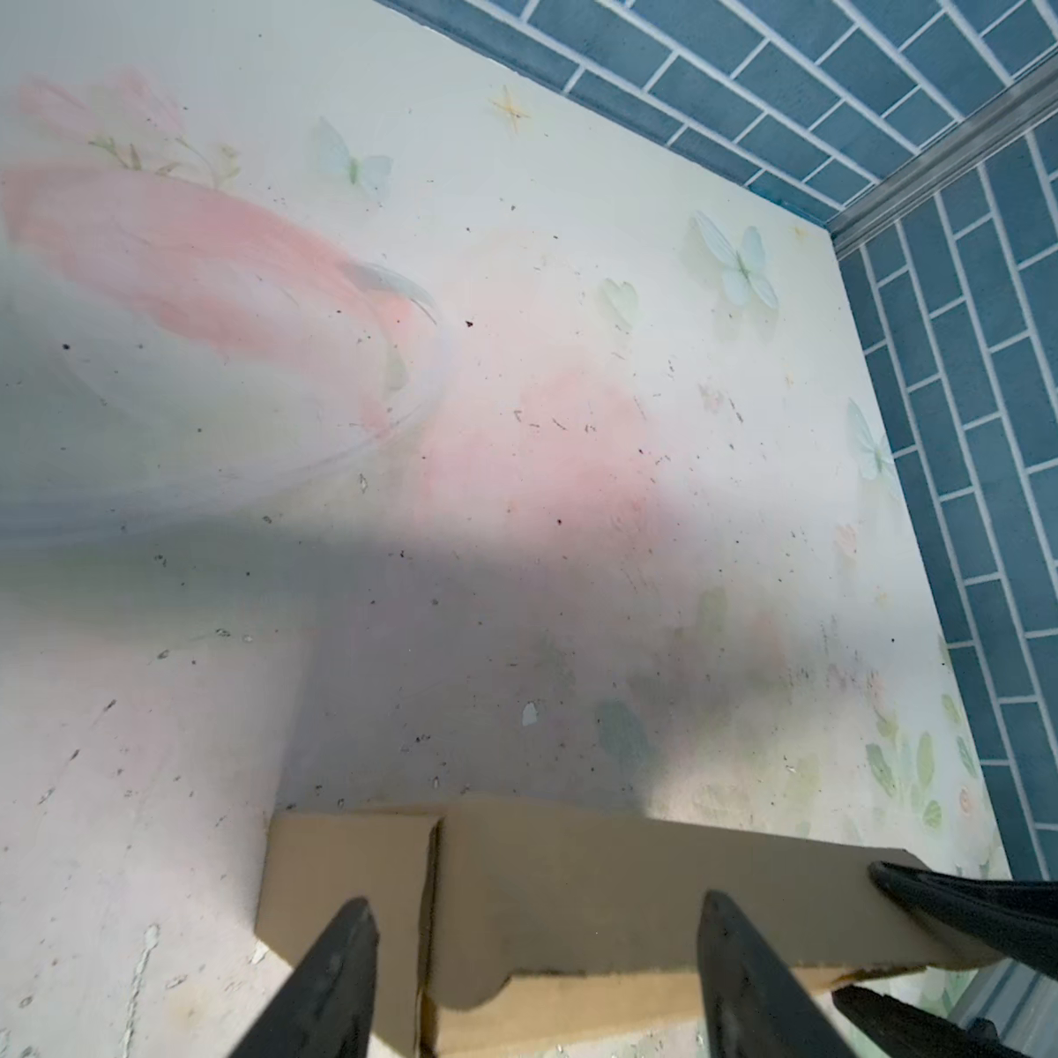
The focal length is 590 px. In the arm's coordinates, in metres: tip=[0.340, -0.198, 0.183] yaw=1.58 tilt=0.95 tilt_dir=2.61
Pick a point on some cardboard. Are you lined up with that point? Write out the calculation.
Cardboard: at (558, 912)
Spot straight below the gripper: (414, 887)
Offset right in the image ≈ 0.022 m
Offset up in the image ≈ -0.004 m
Image right, in the arm's axes = (cos(yaw), sin(yaw)) = (cos(1.58), sin(1.58)) = (-0.009, 1.000)
Image up, in the arm's axes = (-sin(yaw), cos(yaw)) = (-1.000, -0.009)
Move = offset right * image right + offset up * image up = 0.022 * (-0.009, 1.000) + (-0.004) * (-1.000, -0.009) = (0.004, 0.022) m
Goal = tip + move = (0.340, -0.198) + (0.004, 0.022) = (0.344, -0.176) m
Distance to move = sqrt(0.004^2 + 0.022^2) = 0.022 m
Lined up (within 0.02 m)? 0.022 >= 0.02, so no
